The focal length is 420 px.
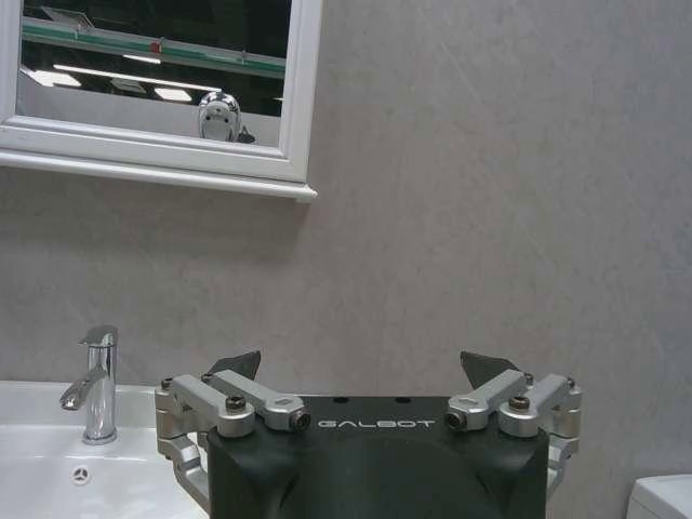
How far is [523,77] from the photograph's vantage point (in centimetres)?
77.2

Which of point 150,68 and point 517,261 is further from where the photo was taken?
point 517,261

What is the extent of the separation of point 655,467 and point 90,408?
118.5cm

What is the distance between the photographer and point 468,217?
795 mm

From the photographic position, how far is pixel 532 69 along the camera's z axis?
77.3 cm

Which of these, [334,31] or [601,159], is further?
[601,159]

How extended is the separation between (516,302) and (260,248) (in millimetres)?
517

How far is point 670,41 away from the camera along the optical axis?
0.806 meters

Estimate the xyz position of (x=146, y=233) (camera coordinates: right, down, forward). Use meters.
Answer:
(-0.330, -0.052, 0.721)

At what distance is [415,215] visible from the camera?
781mm

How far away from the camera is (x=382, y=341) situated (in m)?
0.804

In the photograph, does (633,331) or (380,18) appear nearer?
(380,18)

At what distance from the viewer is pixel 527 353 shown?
85.9 cm

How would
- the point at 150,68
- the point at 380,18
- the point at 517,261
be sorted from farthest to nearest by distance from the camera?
the point at 517,261
the point at 380,18
the point at 150,68

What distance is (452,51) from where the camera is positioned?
75.2 cm

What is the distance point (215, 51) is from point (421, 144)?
38.0 centimetres

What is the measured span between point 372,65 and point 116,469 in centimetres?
78.7

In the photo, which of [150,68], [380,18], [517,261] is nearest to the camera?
[150,68]

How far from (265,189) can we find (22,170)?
1.361 ft

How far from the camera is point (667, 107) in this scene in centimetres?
81.9

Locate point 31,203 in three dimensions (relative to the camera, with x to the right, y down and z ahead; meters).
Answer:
(-0.511, -0.100, 0.694)

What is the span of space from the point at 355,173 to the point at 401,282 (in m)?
0.222

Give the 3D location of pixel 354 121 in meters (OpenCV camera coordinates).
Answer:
(0.029, -0.253, 0.744)
